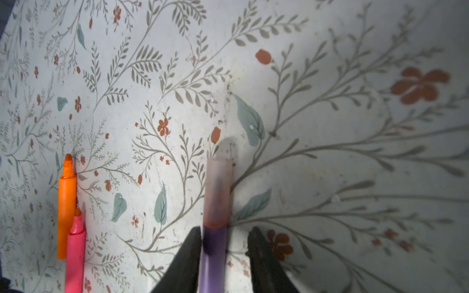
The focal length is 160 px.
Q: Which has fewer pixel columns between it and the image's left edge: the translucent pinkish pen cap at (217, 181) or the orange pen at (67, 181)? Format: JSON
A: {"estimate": "the orange pen"}
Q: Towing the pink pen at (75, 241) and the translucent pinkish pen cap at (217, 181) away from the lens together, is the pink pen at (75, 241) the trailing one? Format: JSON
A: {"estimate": "no"}
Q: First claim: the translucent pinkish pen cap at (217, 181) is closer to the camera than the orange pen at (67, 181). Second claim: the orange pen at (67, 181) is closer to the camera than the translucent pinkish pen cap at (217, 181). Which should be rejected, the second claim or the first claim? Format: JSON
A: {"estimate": "the second claim"}
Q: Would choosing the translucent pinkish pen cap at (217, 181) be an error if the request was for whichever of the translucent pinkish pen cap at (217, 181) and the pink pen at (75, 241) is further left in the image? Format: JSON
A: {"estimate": "yes"}
